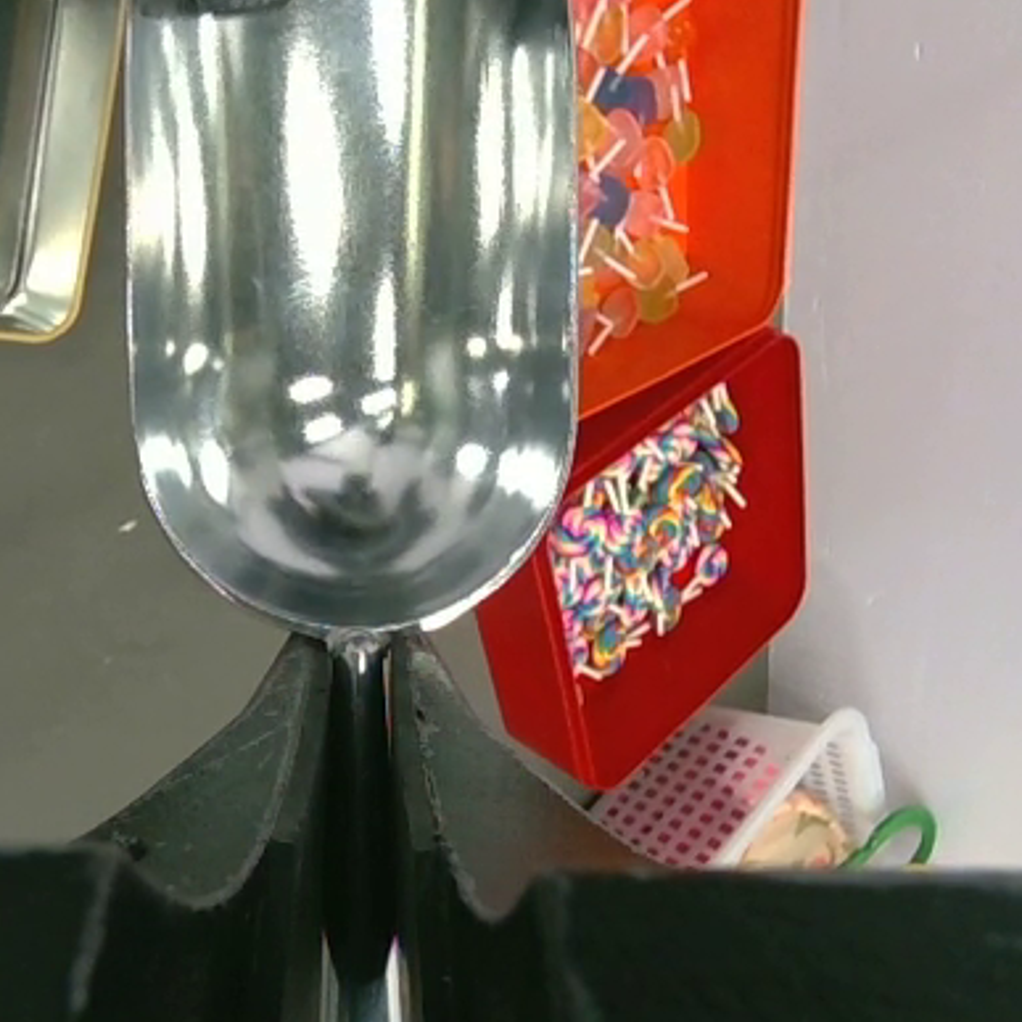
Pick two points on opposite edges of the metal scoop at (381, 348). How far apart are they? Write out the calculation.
Physical size ~ 5.6 cm
Endpoints: (130, 348), (571, 348)
Size in the image = 571 - 130 = 441 px
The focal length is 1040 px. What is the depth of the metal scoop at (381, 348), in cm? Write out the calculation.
Distance = focal length * physical size / size in the image = 1040 * 5.6 / 441 = 13.2 cm
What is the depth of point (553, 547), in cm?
48.2
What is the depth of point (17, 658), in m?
0.357
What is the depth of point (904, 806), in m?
0.672
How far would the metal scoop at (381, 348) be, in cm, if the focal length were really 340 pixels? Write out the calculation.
Distance = focal length * physical size / size in the image = 340 * 5.6 / 441 = 4.3 cm
